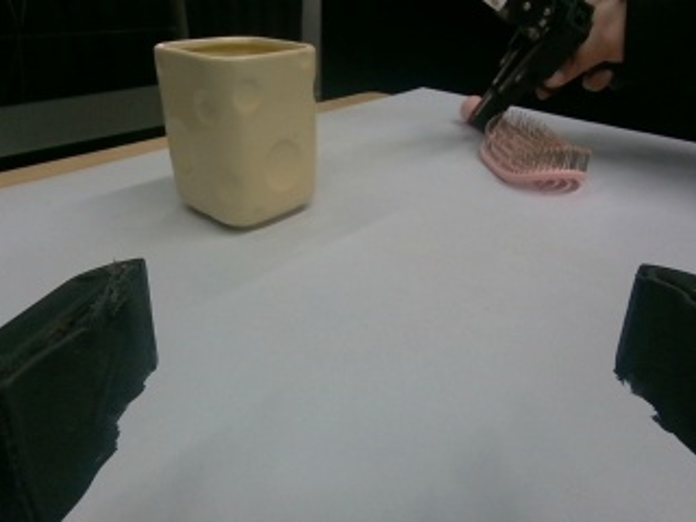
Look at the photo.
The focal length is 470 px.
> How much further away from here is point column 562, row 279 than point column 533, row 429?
96 millimetres
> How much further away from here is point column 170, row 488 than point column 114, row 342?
84 millimetres
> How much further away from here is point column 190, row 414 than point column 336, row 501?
28 millimetres
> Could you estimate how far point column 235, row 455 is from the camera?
171 millimetres
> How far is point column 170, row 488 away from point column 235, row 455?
24 millimetres
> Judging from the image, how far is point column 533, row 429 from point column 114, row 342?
168 millimetres
